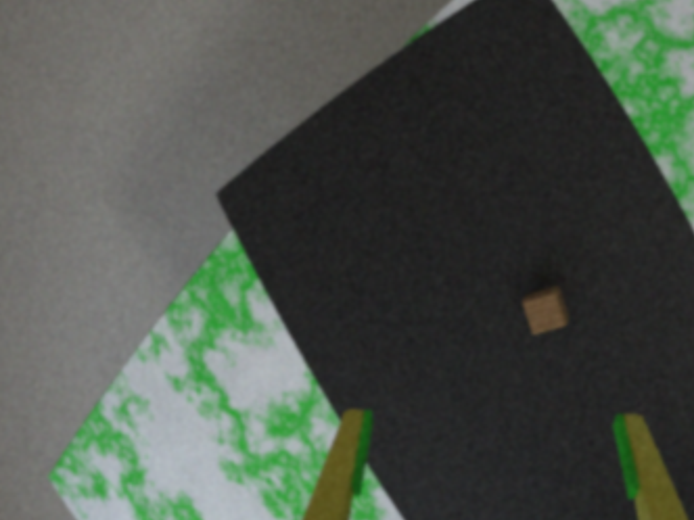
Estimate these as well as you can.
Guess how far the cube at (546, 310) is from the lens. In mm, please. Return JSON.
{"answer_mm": 311}
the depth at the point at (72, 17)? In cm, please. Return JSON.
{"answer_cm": 146.7}
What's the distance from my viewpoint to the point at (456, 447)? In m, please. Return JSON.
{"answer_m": 0.369}
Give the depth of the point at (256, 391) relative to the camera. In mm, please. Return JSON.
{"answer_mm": 439}
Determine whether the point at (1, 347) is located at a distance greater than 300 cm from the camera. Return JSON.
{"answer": false}
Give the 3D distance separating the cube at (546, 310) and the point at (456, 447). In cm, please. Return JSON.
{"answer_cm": 12.4}
